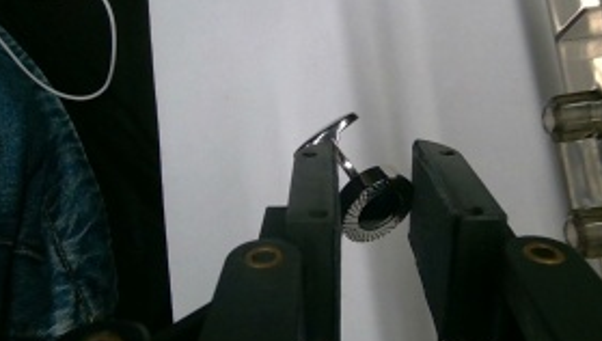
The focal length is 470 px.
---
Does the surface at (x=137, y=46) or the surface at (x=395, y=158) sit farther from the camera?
the surface at (x=137, y=46)
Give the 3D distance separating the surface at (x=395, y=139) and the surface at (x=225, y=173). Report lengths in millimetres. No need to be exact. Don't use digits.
sixty-eight millimetres
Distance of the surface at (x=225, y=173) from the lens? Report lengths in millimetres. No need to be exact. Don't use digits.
one hundred eighty-seven millimetres
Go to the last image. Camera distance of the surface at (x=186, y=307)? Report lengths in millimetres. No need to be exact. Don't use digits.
one hundred eighty-three millimetres
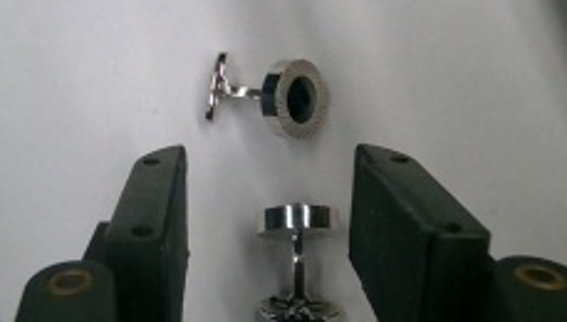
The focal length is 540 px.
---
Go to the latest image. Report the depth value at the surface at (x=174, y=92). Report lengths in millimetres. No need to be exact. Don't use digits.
one hundred thirty-four millimetres
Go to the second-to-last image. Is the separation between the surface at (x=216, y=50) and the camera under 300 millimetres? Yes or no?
yes
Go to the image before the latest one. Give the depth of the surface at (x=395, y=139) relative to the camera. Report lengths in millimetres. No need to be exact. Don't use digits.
one hundred eighty-two millimetres
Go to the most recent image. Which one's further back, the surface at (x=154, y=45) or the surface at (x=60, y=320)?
the surface at (x=154, y=45)
